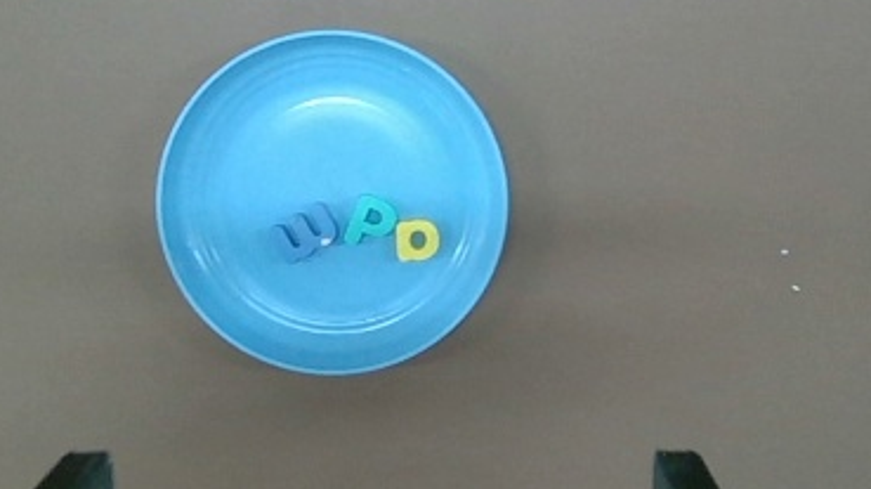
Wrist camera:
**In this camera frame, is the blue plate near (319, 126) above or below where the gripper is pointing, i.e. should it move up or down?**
up

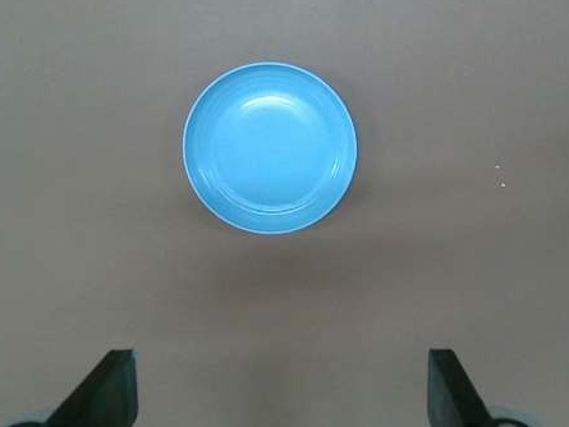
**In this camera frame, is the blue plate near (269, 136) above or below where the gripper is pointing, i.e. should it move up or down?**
up

